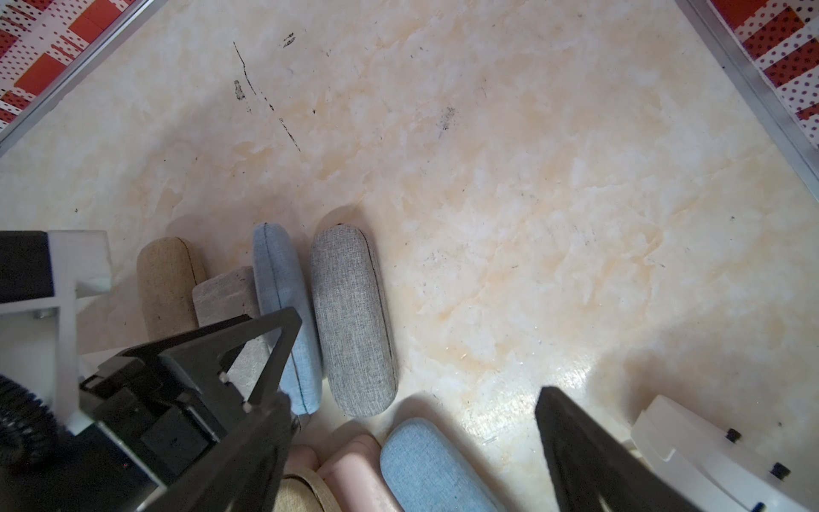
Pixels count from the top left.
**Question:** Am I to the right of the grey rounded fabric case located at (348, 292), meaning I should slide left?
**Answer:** yes

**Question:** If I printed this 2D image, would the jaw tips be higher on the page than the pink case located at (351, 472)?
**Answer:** yes

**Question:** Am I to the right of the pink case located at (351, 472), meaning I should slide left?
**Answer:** yes

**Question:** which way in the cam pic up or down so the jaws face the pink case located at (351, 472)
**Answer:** down

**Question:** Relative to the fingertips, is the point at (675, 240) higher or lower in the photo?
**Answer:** higher

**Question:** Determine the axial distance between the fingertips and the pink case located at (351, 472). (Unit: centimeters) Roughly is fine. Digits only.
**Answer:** 8

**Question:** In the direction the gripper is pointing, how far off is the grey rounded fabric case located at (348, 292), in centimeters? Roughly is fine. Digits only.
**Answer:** 15

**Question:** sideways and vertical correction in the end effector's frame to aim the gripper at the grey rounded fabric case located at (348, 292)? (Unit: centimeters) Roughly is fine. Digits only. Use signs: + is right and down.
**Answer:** -6, 6

